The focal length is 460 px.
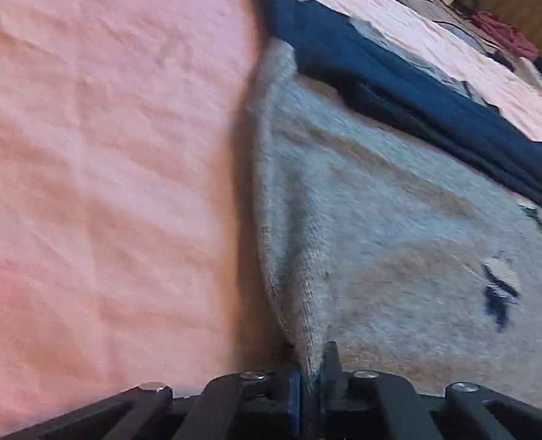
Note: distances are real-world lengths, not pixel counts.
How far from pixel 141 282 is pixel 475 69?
0.651 metres

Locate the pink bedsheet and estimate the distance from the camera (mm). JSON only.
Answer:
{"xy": [39, 112], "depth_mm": 170}

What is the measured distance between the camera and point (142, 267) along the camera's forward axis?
0.150 metres

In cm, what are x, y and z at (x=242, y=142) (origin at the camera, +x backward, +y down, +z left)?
(-22.4, -3.8, 1.4)

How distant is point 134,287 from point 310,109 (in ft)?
0.553

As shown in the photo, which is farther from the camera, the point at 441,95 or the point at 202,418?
the point at 441,95

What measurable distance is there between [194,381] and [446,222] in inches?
7.58

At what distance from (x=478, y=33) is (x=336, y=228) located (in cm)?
127.7

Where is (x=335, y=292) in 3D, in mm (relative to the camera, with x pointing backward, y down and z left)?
(-174, 28, -25)

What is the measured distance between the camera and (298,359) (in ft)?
0.461

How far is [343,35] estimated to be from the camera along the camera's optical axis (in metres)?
0.371

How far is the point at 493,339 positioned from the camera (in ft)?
0.679

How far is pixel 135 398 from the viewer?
0.296 ft

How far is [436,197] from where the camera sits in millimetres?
280

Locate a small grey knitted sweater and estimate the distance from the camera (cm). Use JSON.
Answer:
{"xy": [424, 252], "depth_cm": 23.1}

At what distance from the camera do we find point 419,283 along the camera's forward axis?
0.693 ft

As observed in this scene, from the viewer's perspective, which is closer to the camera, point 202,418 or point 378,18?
point 202,418

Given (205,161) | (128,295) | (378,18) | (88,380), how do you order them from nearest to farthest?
(88,380) → (128,295) → (205,161) → (378,18)

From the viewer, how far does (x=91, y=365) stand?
0.396 ft
